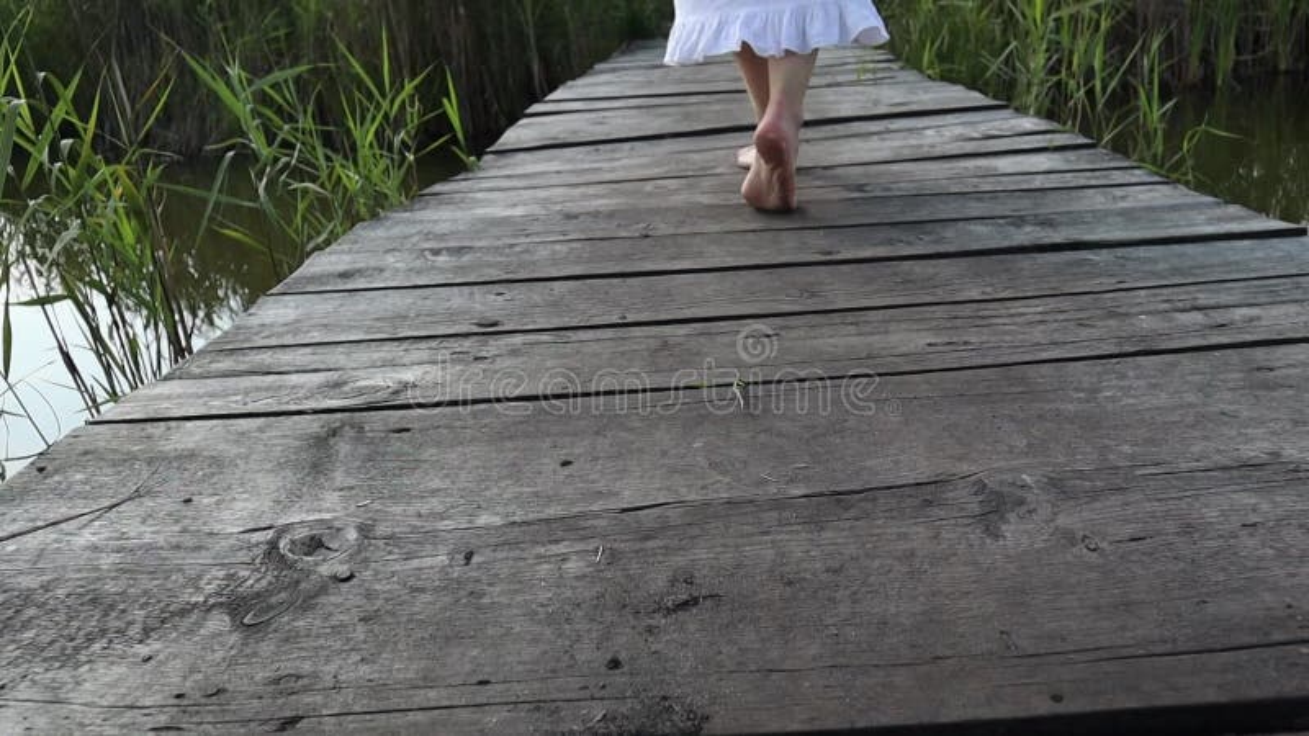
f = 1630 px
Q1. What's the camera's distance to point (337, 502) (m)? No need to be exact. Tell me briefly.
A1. Around 1.7 meters.

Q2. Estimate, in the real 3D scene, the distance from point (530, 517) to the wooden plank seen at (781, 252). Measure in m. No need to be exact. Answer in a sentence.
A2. I'd say 0.8 meters.

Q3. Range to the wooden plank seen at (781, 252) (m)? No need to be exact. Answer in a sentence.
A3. It's 2.4 meters away.

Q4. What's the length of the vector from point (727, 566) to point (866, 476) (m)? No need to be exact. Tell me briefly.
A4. About 0.2 meters, straight-line.

